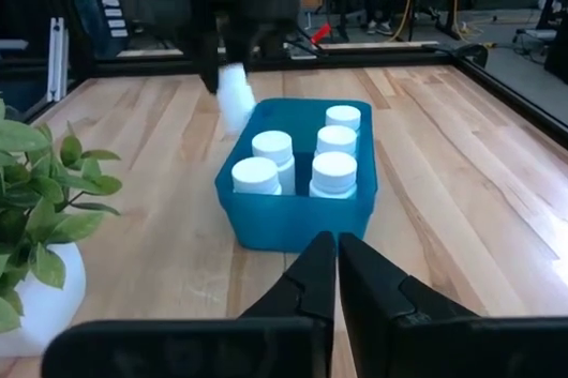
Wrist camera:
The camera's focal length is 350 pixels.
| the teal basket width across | 13 centimetres |
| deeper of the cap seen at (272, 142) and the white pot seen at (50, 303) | the cap |
